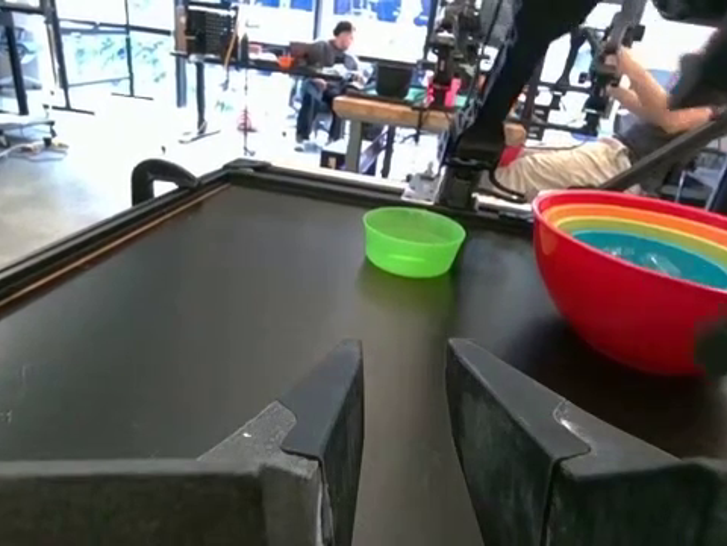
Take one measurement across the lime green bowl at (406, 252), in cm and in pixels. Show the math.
Actual size ≈ 10.5 cm
Edges: (365, 243), (461, 243)
Size in the image = 461 - 365 = 96 px
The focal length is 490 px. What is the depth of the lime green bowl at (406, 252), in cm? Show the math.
Depth = focal length * actual size / size in the image = 490 * 10.5 / 96 = 53.6 cm
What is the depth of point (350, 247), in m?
0.613
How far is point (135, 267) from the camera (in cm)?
48.4
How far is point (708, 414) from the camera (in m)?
0.365
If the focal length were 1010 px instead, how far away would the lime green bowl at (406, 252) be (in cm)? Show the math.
Depth = focal length * actual size / size in the image = 1010 * 10.5 / 96 = 110.5 cm
